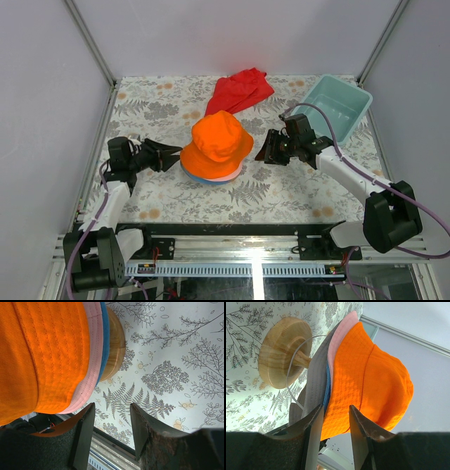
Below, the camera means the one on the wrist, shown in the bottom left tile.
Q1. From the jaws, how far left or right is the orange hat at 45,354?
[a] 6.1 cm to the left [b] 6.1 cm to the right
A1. [a]

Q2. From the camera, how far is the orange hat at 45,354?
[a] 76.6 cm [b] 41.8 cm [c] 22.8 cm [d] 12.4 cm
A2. [d]

